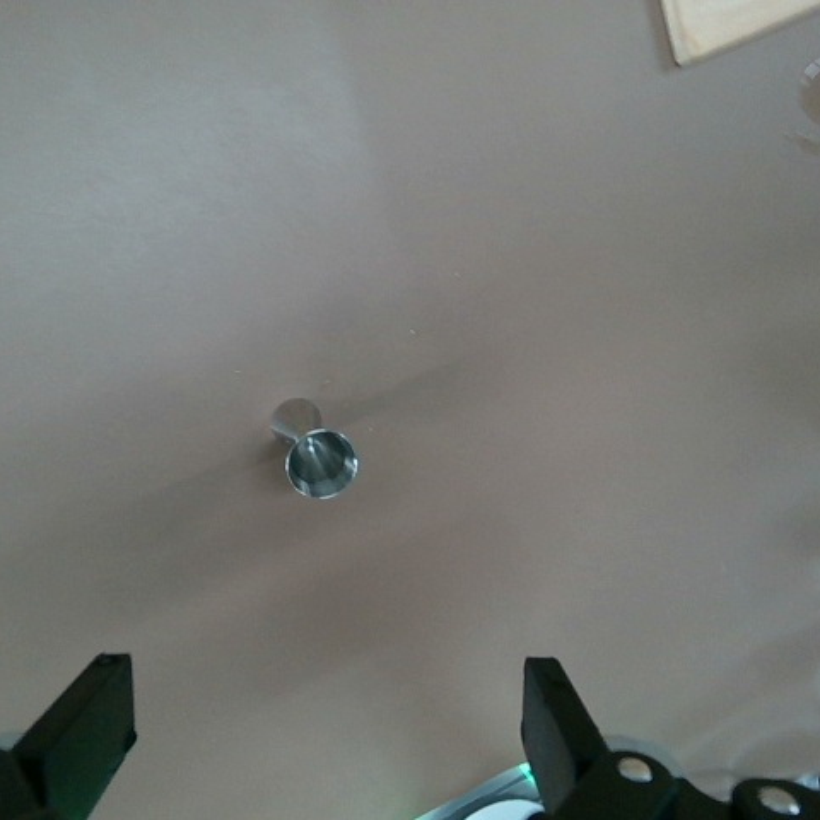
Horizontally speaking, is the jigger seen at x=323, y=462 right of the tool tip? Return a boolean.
false

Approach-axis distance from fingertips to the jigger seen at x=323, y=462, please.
35.5 centimeters

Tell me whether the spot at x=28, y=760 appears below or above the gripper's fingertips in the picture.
below

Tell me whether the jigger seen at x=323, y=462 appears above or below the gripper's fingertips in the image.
above

